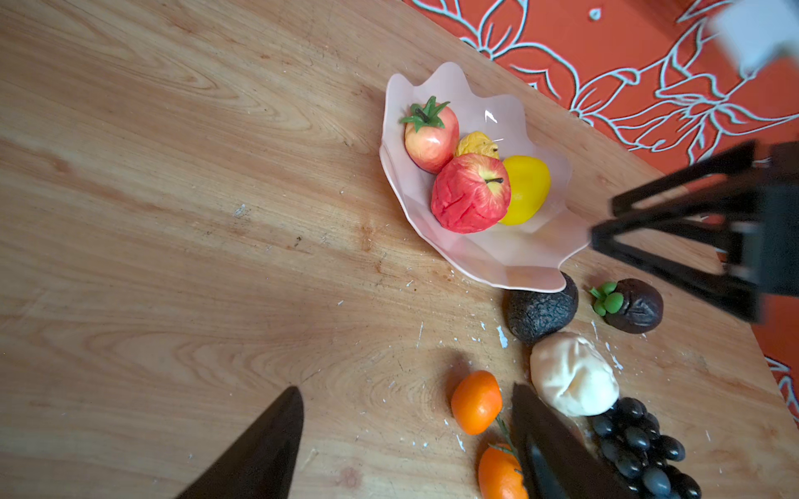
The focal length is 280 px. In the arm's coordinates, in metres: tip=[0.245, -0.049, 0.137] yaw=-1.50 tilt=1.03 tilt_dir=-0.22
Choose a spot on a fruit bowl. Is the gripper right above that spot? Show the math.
Fruit bowl: at (512, 257)
Where the gripper would land: (327, 400)
Error right in the picture ~ 0.172 m
Error up in the picture ~ 0.126 m
Picture right, in the arm's axes = (cos(yaw), sin(yaw)) = (cos(-1.50), sin(-1.50)) = (0.071, -0.997)
Picture up, in the arm's axes = (-sin(yaw), cos(yaw)) = (0.997, 0.071)
Move = error right * picture right + error up * picture up = 0.172 * (0.071, -0.997) + 0.126 * (0.997, 0.071) = (0.138, -0.163) m
Goal = tip + move = (0.245, -0.049) + (0.138, -0.163) = (0.383, -0.212) m
Distance to move = sqrt(0.138**2 + (-0.163)**2) = 0.214 m
Lined up (within 0.02 m)? 0.214 >= 0.02, so no
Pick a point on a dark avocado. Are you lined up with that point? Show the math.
Dark avocado: at (539, 314)
Where the gripper would land: (327, 400)
Error right in the picture ~ 0.180 m
Error up in the picture ~ 0.066 m
Picture right, in the arm's axes = (cos(yaw), sin(yaw)) = (cos(-1.50), sin(-1.50)) = (0.071, -0.997)
Picture up, in the arm's axes = (-sin(yaw), cos(yaw)) = (0.997, 0.071)
Move = error right * picture right + error up * picture up = 0.180 * (0.071, -0.997) + 0.066 * (0.997, 0.071) = (0.079, -0.175) m
Goal = tip + move = (0.245, -0.049) + (0.079, -0.175) = (0.324, -0.224) m
Distance to move = sqrt(0.079**2 + (-0.175)**2) = 0.192 m
Lined up (within 0.02 m)? 0.192 >= 0.02, so no
